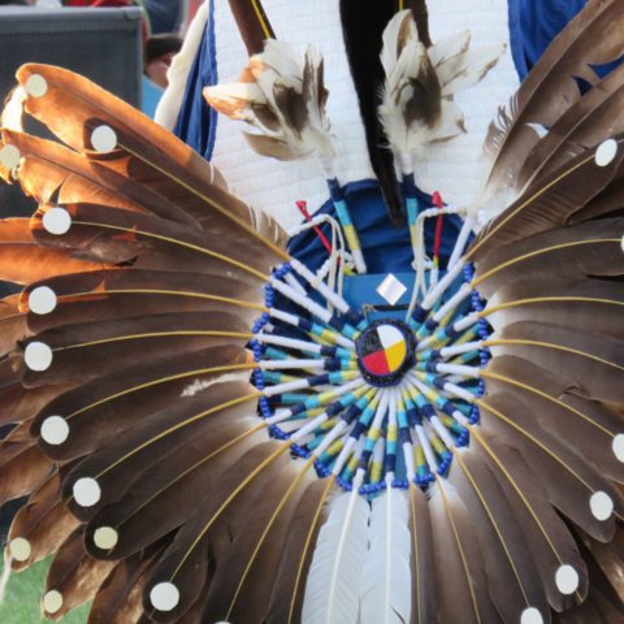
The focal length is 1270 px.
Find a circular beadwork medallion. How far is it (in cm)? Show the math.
Position in the image: (385, 351)
Endpoints: (375, 385), (395, 319)
Size in pixels = √((395 - 375)² + (385 - 319)²) = 69 px
Actual size ≈ 6.6 cm
Distance = focal length × actual size / size in pixels = 1270 × 6.6 / 69 = 121.5 cm
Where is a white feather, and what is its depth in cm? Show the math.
Position in the image: (468, 68)
Endpoints: (440, 85), (506, 44)
Size in pixels = √((506 - 440)² + (85 - 44)²) = 78 px
Actual size ≈ 7.3 cm
Distance = focal length × actual size / size in pixels = 1270 × 7.3 / 78 = 118.9 cm
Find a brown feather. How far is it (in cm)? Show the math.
Position in the image: (142, 295)
Endpoints: (20, 300), (261, 293)
Size in pixels = √((261 - 20)² + (300 - 293)²) = 241 px
Actual size ≈ 22.9 cm
Distance = focal length × actual size / size in pixels = 1270 × 22.9 / 241 = 120.7 cm
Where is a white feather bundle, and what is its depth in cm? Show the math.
Position in the image: (427, 83)
Endpoints: (401, 152), (449, 37)
Size in pixels = √((449 - 401)² + (152 - 37)²) = 125 px
Actual size ≈ 11.7 cm
Distance = focal length × actual size / size in pixels = 1270 × 11.7 / 125 = 118.9 cm
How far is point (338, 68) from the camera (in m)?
1.286
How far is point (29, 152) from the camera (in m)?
1.213
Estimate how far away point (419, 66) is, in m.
1.170
